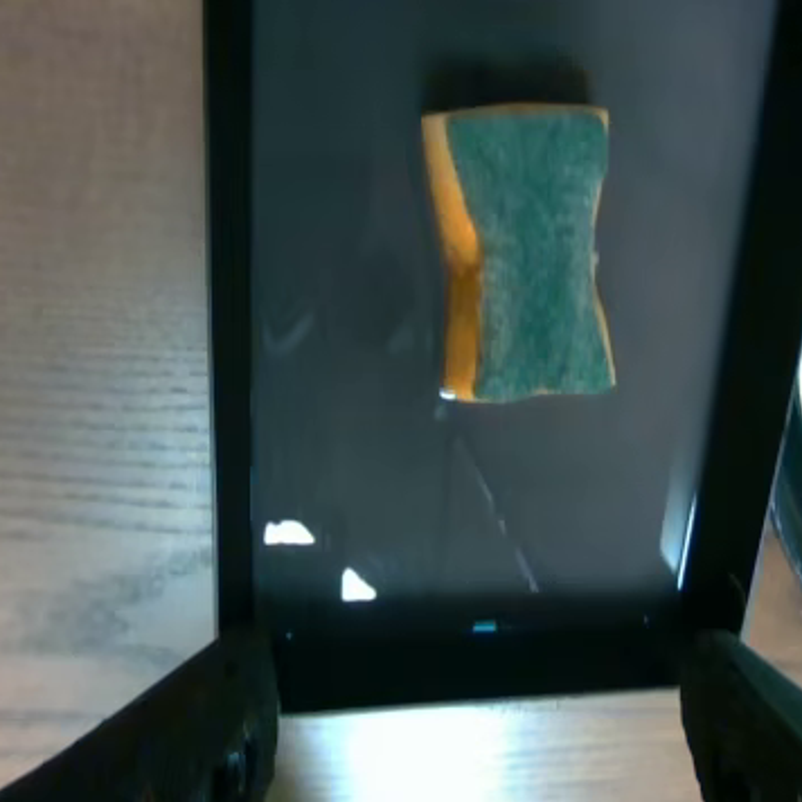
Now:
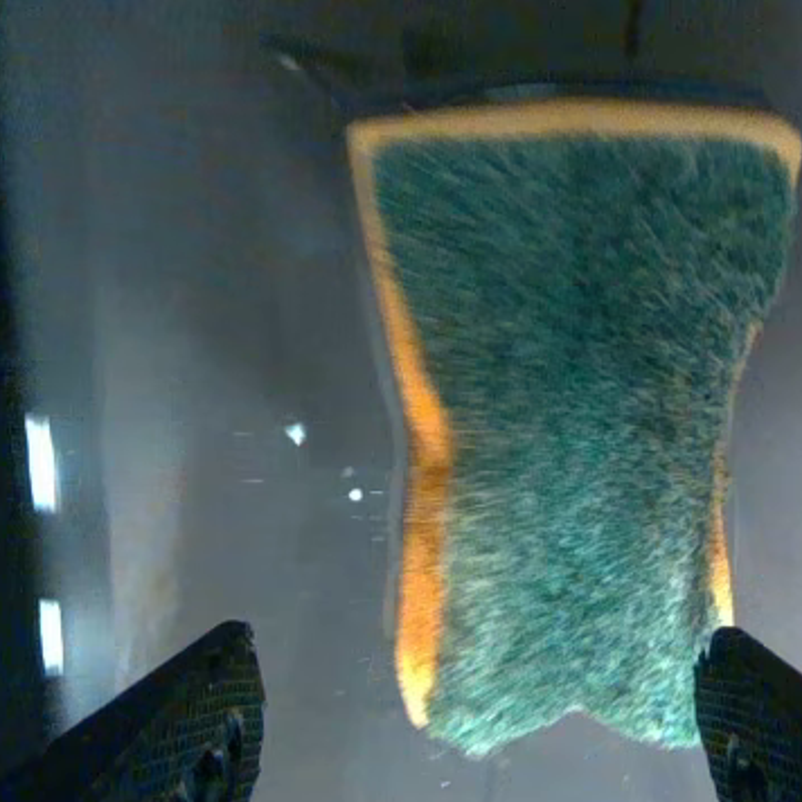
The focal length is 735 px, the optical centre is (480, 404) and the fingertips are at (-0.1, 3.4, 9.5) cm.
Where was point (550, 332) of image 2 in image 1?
[518, 195]
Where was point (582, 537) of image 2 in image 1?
[540, 287]
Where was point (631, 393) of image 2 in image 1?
[554, 219]
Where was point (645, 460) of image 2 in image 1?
[562, 248]
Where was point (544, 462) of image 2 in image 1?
[520, 253]
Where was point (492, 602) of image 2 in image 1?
[504, 317]
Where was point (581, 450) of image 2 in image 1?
[535, 248]
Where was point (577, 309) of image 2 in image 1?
[528, 186]
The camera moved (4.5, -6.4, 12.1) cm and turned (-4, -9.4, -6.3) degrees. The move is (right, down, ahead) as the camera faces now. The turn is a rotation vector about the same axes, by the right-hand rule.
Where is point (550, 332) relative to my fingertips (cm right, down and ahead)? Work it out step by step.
Same point in image 1: (518, 195)
Lens distortion: small
With the camera's turn undone = (518, 195) rotated by (4, 9.4, 6.3) degrees = (670, 145)
Shift in y = 145 - 332 = -187 px
Pixels from centre = 145 - 404 = -259 px
Depth = (focal length * move down - pixels from centre * move ahead) / shift = (735 * (-6.4) - (-259) * 12.1) / (-187) = (-4704 - (-3133.9)) / (-187) = -1570.1 / (-187) = 8.4 cm
Right of the camera = (x - centre x) * depth / focal length = (550 - 480) * 8.4 / 735 = 0.8 cm
Down from the camera = (y - centre y) * depth / focal length = (332 - 404) * 8.4 / 735 = -0.8 cm
Offset = (right, down, depth) - fingertips = (0.8, -0.8, 8.4) - (-0.1, 3.4, 9.5) = (0.9, -4.2, -1.1) cm
Is that point where the fingertips would close? no
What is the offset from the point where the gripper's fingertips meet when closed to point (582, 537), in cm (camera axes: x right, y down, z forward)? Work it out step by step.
Same point in image 1: (540, 287)
Lens distortion: small
With the camera's turn undone = (540, 287) rotated by (4, 9.4, 6.3) degrees = (682, 244)
Shift in y = 244 - 537 = -293 px
Pixels from centre = 244 - 404 = -160 px
Depth = (focal length * move down - pixels from centre * move ahead) / shift = (735 * (-6.4) - (-160) * 12.1) / (-293) = (-4704 - (-1936)) / (-293) = -2768 / (-293) = 9.4 cm
Right of the camera = (x - centre x) * depth / focal length = (582 - 480) * 9.4 / 735 = 1.3 cm
Down from the camera = (y - centre y) * depth / focal length = (537 - 404) * 9.4 / 735 = 1.7 cm
Offset = (right, down, depth) - fingertips = (1.3, 1.7, 9.4) - (-0.1, 3.4, 9.5) = (1.4, -1.7, -0.1) cm
Is that point where the fingertips would close? maybe
